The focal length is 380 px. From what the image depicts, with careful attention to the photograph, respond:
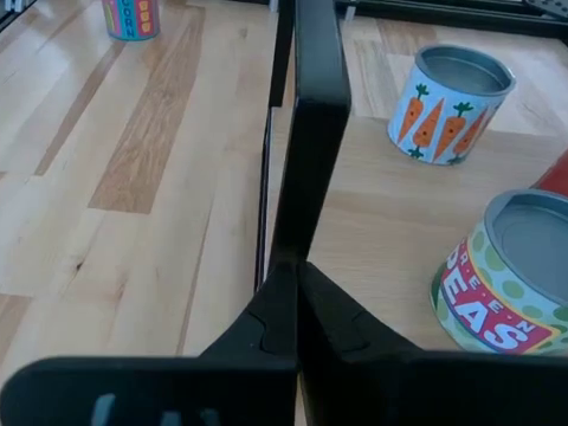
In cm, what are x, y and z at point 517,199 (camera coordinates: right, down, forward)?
(10.9, -0.6, 18.9)

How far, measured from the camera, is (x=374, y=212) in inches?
9.76

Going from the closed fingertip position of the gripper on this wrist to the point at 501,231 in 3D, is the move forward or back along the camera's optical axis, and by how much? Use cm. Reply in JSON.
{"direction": "forward", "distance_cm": 6.9}

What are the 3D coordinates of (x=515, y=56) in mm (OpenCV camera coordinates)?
(304, -208, 535)

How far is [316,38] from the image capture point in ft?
0.29

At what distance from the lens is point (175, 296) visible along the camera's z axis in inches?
9.30

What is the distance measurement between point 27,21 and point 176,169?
1.036 ft

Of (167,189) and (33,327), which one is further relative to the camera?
(167,189)

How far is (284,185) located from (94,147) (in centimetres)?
27.8

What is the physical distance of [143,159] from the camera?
31.2cm

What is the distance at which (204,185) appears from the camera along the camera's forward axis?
30.2cm

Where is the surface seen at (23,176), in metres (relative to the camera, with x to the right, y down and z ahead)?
(-0.201, -0.028, 0.281)

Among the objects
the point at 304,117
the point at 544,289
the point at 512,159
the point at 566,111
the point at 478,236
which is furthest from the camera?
the point at 566,111

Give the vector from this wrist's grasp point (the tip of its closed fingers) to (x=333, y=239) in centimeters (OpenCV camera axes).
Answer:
(2.6, -0.4, 11.9)

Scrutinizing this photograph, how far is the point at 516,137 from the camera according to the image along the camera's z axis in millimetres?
326

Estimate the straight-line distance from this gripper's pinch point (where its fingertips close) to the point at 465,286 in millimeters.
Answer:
109

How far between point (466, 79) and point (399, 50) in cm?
25.8

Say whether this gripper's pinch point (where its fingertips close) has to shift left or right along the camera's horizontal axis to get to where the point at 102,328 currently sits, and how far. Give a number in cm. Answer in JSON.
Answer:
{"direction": "left", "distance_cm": 10.7}

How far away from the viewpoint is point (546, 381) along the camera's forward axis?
3.8 cm

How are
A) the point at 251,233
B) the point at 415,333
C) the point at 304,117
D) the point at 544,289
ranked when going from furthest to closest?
the point at 251,233 > the point at 415,333 > the point at 544,289 > the point at 304,117

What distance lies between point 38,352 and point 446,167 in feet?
0.94

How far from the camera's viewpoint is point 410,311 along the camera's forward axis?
0.20 metres

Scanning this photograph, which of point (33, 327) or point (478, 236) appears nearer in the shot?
point (478, 236)

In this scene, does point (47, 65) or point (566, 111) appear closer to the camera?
point (47, 65)

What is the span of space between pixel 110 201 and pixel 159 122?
0.335 ft

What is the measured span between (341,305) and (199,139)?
11.25 inches

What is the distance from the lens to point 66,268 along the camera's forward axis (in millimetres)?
237
